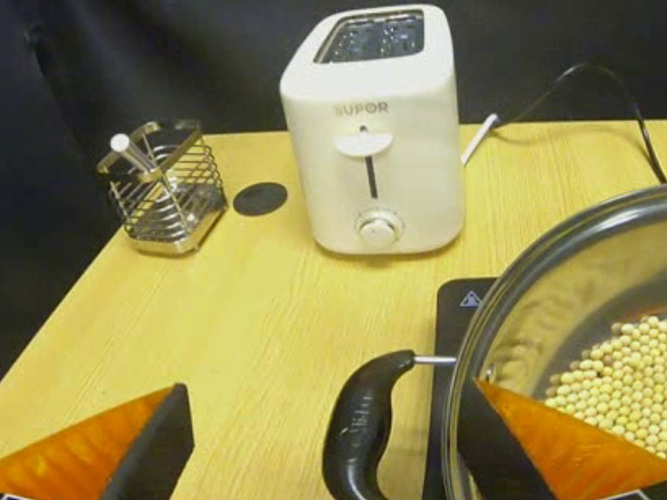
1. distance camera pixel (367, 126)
roughly 12.2 in
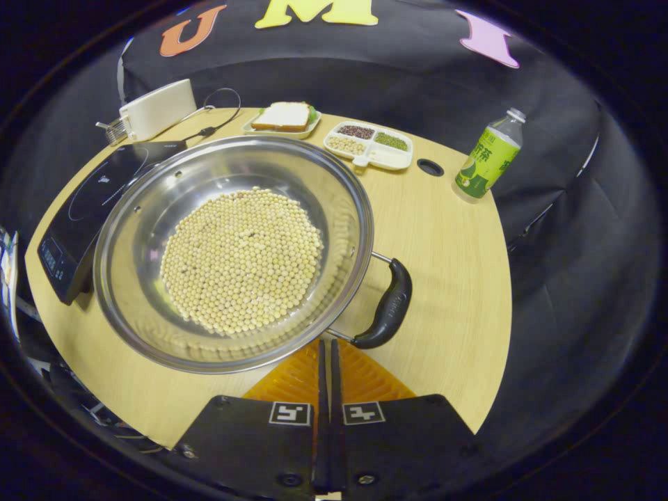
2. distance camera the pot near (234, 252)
roughly 8.4 in
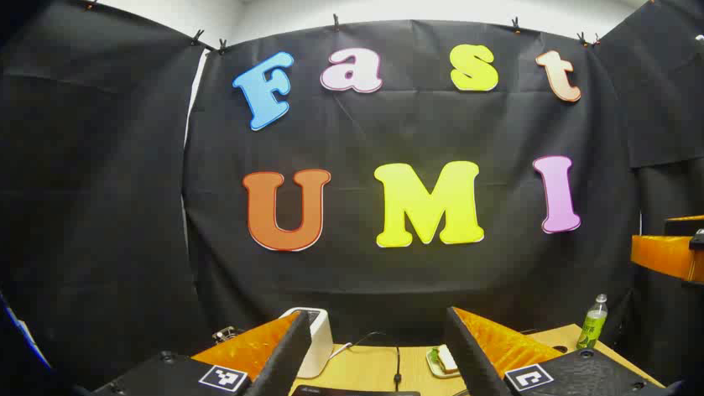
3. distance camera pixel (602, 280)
roughly 22.5 in
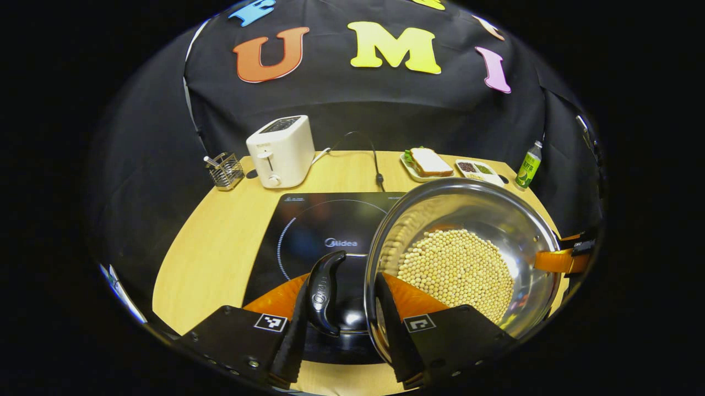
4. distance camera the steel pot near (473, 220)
roughly 7.8 in
